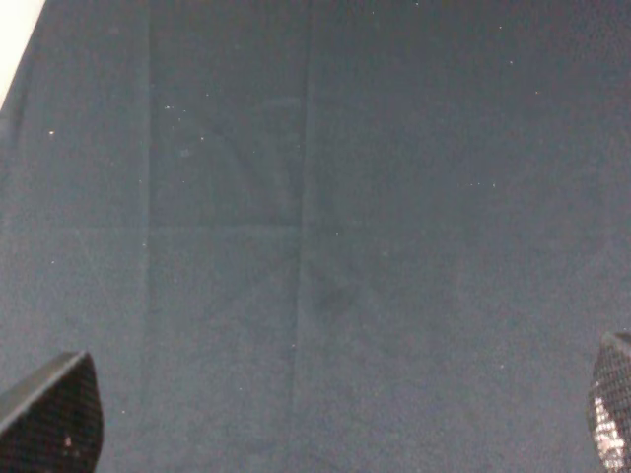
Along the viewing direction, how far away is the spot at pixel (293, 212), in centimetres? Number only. 40.1
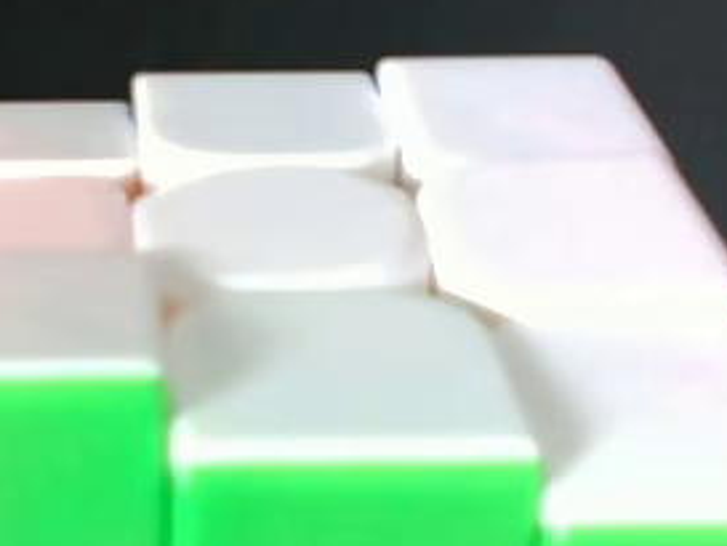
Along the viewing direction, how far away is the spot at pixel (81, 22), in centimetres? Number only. 45.1
